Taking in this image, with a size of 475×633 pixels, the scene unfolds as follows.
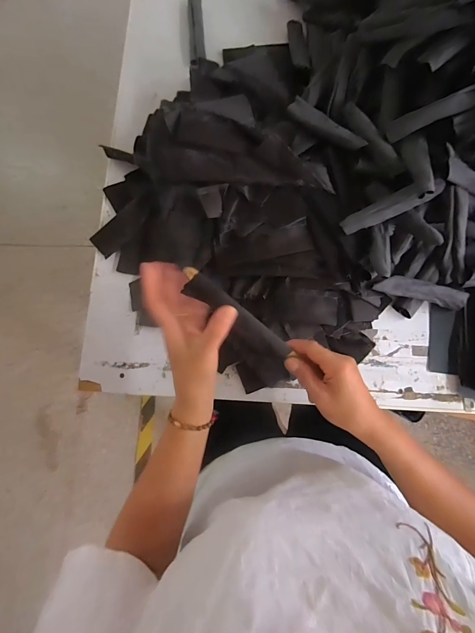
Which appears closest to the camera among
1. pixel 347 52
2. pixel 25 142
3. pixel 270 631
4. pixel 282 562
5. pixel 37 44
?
pixel 270 631

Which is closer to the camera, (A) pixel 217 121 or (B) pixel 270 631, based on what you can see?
(B) pixel 270 631

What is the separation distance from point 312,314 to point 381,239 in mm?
154

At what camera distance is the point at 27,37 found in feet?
4.447

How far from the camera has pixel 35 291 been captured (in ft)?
5.338

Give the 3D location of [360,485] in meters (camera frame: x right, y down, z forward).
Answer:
(0.123, 0.169, 0.322)

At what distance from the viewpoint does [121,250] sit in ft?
1.846

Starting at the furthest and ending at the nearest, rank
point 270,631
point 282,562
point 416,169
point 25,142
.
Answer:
point 25,142 > point 416,169 > point 282,562 > point 270,631

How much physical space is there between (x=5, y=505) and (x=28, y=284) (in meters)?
1.028

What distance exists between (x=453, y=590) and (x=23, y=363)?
5.618ft

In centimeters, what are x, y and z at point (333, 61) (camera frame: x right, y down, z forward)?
(16.5, -43.7, 55.1)

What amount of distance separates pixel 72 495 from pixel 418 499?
4.377 ft

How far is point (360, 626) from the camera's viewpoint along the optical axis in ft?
0.672

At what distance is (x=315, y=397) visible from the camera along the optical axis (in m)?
0.388

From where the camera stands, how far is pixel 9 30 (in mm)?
1354

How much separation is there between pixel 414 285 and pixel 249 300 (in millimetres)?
258

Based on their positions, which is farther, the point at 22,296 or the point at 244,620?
the point at 22,296

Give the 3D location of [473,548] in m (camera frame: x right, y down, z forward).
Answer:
(0.255, 0.250, 0.348)

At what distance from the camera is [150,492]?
364 millimetres

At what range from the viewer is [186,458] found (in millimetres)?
374

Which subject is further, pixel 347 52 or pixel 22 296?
pixel 22 296

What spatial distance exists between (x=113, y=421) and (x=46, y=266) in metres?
0.916

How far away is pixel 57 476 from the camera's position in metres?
1.281
